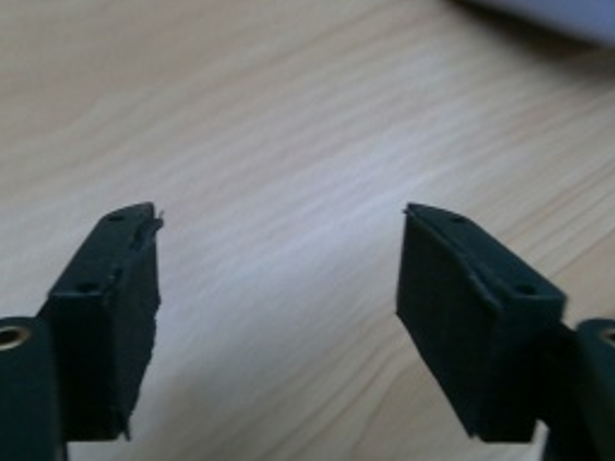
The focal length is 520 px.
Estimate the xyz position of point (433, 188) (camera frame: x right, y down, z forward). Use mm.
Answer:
(38, -13, 167)

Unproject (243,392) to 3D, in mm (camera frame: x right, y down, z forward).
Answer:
(-15, 39, 124)

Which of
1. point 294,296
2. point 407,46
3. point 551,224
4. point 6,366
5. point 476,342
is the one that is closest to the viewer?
point 6,366

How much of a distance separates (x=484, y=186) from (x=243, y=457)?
108 mm

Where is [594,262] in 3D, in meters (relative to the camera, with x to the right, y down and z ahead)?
(0.080, 0.009, 0.161)

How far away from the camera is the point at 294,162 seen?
0.163m

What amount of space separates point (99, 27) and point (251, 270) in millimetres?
115

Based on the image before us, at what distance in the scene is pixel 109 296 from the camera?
0.068 m

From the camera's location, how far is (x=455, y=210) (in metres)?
0.163

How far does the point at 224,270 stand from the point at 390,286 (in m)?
0.045

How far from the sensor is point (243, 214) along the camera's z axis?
0.493ft

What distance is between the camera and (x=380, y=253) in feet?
0.496

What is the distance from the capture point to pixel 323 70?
188 mm

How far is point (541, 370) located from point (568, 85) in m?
0.158

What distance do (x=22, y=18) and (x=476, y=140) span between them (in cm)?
16.9

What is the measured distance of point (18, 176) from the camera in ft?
0.473

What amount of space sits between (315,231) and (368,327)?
3.1 centimetres

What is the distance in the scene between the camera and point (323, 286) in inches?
5.61

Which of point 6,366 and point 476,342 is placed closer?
point 6,366

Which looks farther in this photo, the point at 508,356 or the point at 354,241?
the point at 354,241

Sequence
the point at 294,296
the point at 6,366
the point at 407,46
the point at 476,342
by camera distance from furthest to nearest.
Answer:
the point at 407,46 > the point at 294,296 > the point at 476,342 > the point at 6,366

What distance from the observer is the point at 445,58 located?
0.201 metres

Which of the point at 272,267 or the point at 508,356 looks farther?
the point at 272,267
